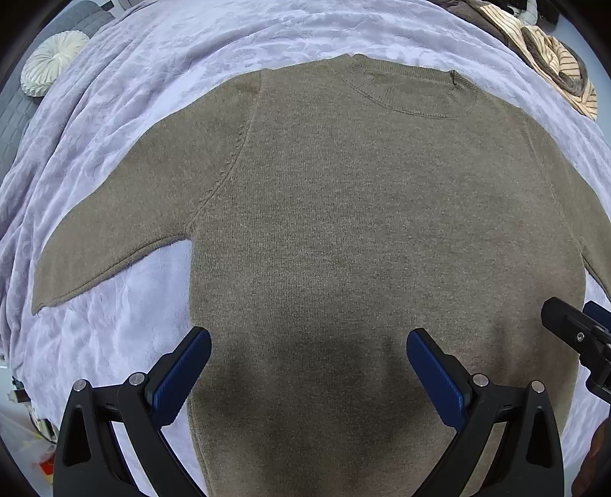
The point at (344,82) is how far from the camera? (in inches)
The point at (344,82) sits about 8.3 inches away.
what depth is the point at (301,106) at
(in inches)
Maybe 8.0 inches.
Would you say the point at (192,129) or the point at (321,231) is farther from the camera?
The point at (192,129), it's more distant.
